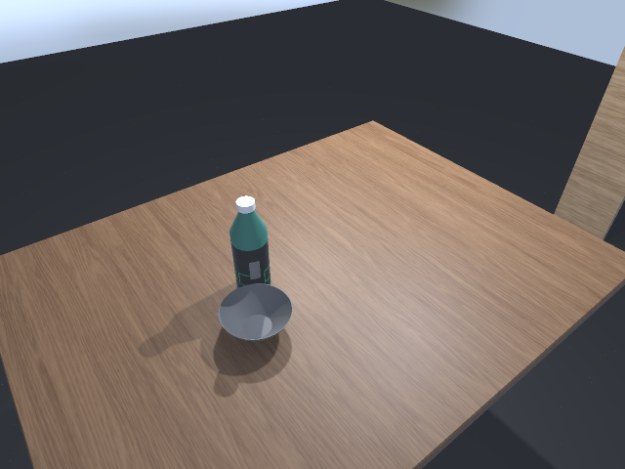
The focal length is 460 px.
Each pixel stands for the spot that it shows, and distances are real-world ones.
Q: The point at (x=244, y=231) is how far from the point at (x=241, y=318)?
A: 15.5 centimeters.
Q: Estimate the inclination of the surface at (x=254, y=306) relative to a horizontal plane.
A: 43°.
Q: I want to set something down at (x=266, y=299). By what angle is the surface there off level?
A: 47°.
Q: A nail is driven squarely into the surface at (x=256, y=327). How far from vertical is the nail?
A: 0°.
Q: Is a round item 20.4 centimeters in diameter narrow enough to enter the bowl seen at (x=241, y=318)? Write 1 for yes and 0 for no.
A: 0
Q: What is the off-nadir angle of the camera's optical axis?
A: 51°.
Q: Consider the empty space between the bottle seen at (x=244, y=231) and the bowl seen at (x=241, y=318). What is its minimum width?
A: 0.6 centimeters.
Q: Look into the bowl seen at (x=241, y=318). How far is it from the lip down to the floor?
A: 4.0 centimeters.
